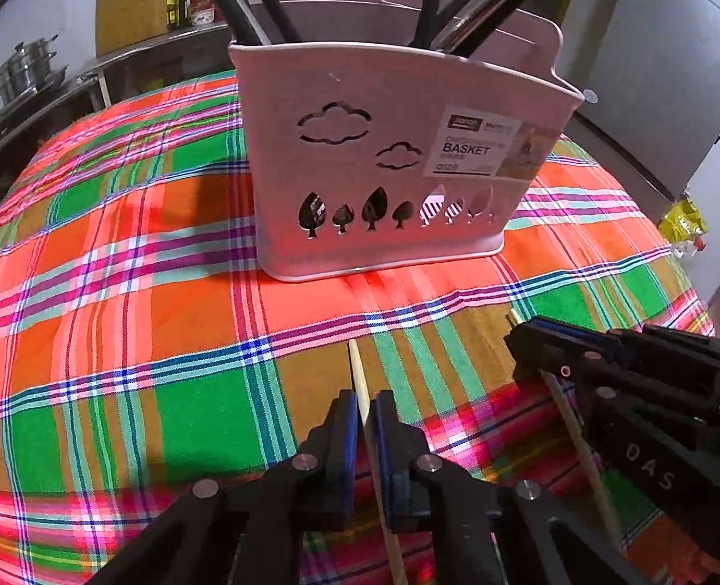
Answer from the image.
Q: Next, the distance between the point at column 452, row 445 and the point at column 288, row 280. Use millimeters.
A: 106 millimeters
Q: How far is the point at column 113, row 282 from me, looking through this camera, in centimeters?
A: 13.7 centimeters
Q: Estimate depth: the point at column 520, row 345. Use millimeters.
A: 139 millimeters
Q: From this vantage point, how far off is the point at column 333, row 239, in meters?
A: 0.147 meters
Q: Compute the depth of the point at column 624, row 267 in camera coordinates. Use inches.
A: 7.6 inches
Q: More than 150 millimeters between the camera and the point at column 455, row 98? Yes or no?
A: no
